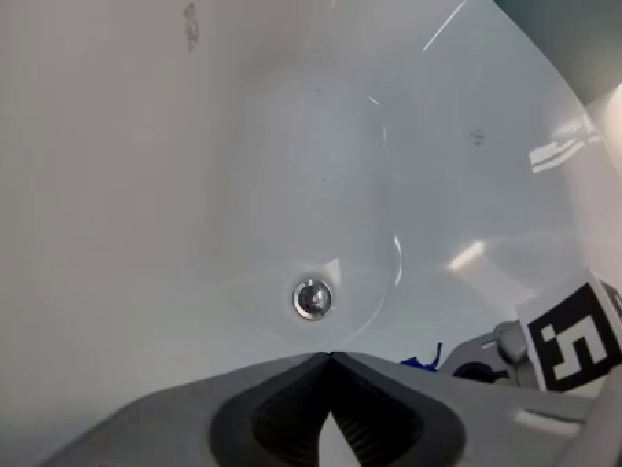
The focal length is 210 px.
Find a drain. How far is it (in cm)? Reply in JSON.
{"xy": [313, 298], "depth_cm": 34.6}
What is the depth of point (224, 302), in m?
0.29
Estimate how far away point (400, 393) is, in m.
0.06
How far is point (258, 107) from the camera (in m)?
0.40
